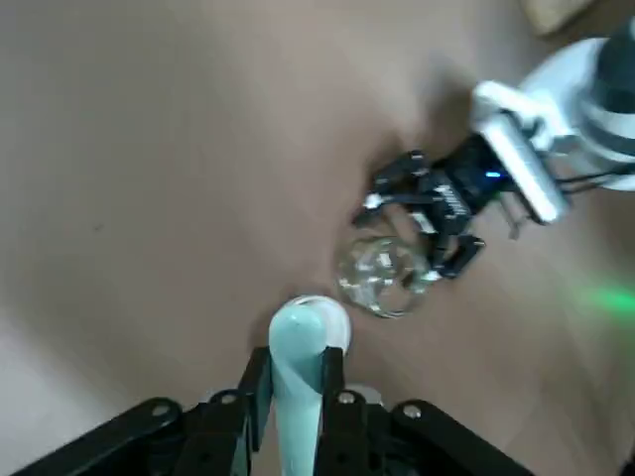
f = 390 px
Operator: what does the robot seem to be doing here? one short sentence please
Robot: two robot arms seem to be working together to scoop or transfer something with a utensil and a clear container.
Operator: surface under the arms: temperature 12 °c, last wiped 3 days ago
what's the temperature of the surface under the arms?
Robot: 12 °c
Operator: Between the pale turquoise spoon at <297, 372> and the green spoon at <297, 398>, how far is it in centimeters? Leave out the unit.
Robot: 1.1
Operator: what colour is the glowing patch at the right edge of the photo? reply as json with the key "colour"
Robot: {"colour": "green"}
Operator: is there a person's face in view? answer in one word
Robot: no
